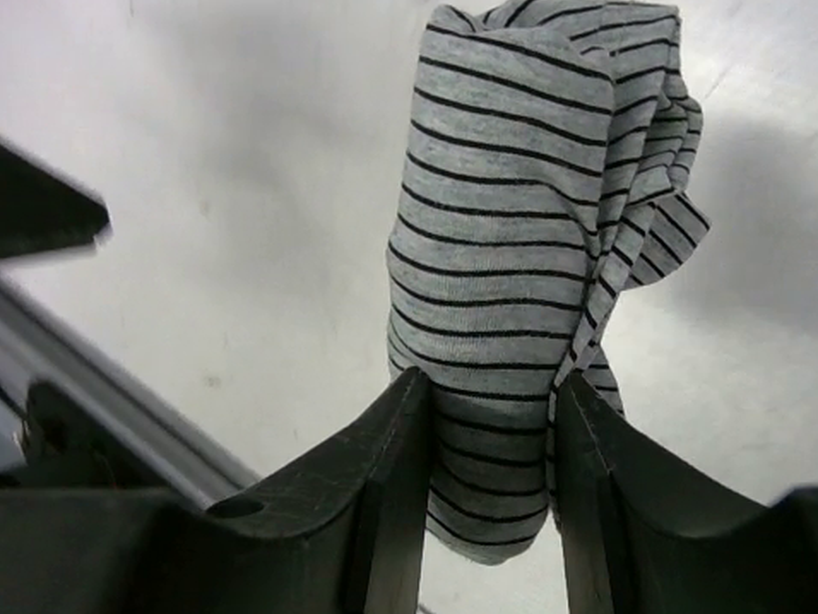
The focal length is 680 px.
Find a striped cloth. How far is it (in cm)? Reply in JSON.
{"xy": [555, 132], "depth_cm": 11.8}
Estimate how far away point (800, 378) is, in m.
0.256
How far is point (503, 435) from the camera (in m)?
0.129
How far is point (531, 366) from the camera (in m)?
0.126
